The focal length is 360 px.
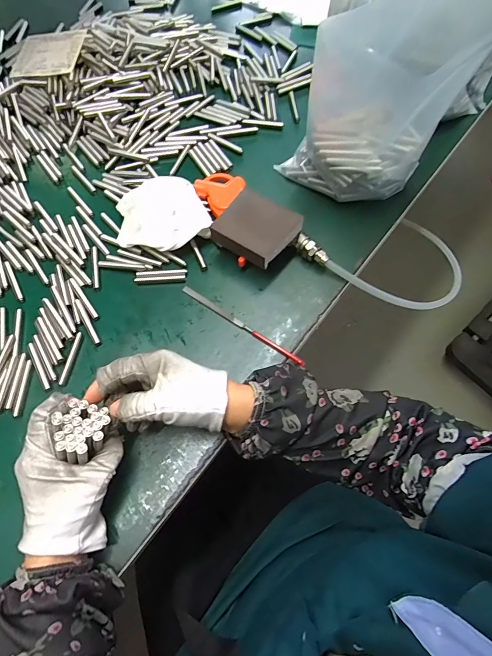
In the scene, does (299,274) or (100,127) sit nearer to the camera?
(299,274)

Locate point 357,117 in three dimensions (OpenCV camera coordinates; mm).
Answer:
(124, -234, 396)

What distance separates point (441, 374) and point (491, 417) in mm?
194

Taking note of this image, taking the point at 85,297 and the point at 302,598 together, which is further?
the point at 85,297

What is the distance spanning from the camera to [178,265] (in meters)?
0.423

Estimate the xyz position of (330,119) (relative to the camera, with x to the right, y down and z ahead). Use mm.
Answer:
(101, -249, 424)

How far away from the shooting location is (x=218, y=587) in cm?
43.8

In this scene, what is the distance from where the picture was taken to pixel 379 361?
1231mm

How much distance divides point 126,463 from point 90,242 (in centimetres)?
26.5

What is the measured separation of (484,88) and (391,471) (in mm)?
562

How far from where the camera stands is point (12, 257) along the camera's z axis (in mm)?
427

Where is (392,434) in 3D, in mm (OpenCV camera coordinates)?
(128, 93, 311)

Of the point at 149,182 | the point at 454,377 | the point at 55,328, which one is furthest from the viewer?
the point at 454,377

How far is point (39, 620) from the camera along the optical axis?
247 millimetres

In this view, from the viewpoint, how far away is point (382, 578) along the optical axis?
0.239 meters

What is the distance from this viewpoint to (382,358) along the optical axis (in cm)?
122.0

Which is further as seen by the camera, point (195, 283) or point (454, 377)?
point (454, 377)

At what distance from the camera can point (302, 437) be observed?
31.5 centimetres

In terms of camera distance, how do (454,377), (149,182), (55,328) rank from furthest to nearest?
(454,377) → (149,182) → (55,328)

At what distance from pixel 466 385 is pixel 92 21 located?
1.302 metres

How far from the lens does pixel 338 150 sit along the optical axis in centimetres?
38.6

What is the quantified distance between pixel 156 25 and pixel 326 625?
0.811 metres

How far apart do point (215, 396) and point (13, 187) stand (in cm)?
41.2
